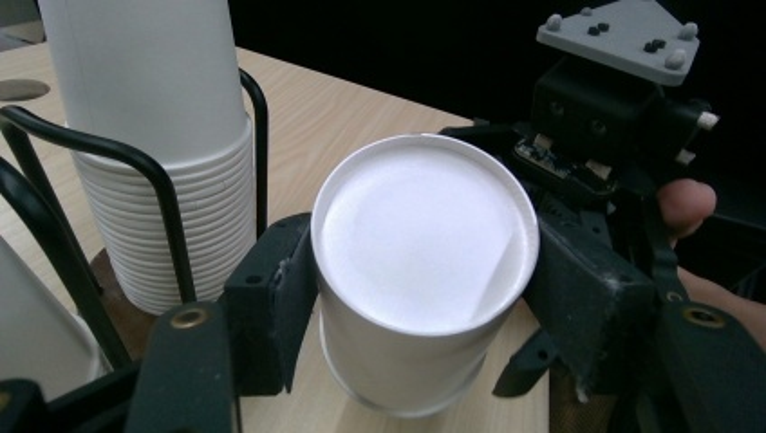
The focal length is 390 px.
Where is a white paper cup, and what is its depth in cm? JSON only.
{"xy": [427, 239], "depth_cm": 9.0}
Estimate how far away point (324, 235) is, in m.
0.090
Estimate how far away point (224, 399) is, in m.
0.051
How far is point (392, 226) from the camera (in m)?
0.092
